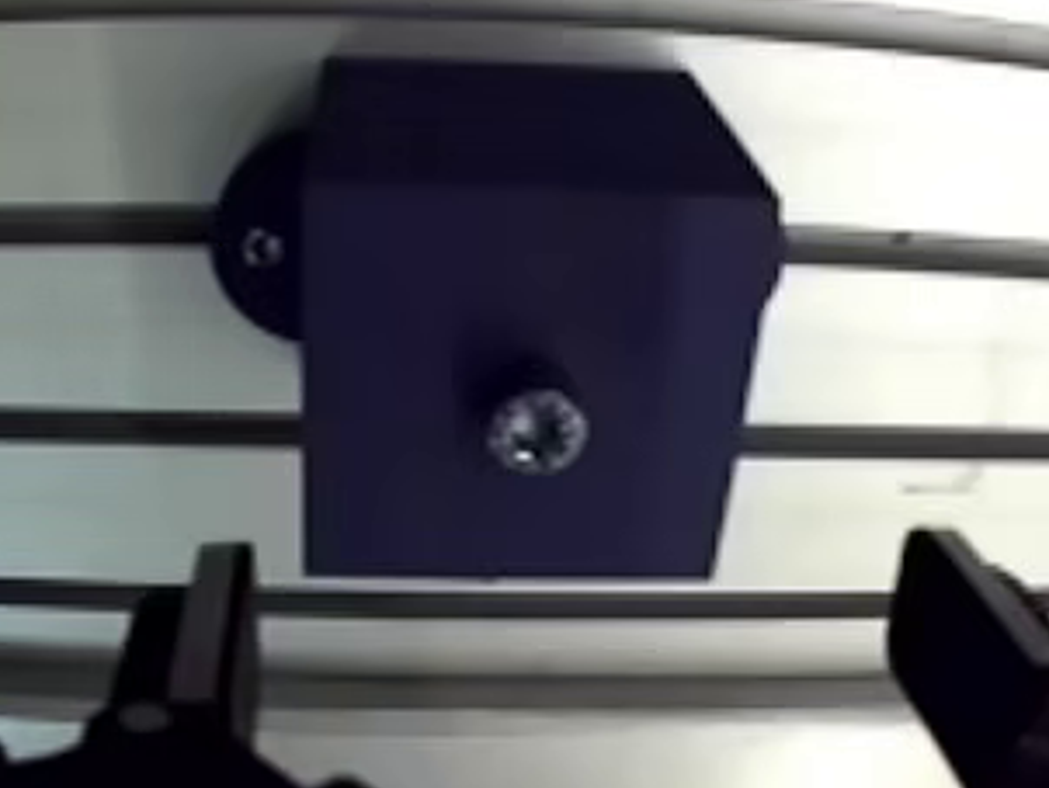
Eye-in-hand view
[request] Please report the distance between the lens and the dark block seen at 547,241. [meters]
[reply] The dark block seen at 547,241 sits about 0.202m away.
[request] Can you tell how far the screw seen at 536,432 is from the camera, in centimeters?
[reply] Estimated at 21.3cm.
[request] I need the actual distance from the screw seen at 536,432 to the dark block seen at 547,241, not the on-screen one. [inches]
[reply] Approximately 1.2in.
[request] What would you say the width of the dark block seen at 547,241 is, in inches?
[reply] Around 2.9in, I'd say.
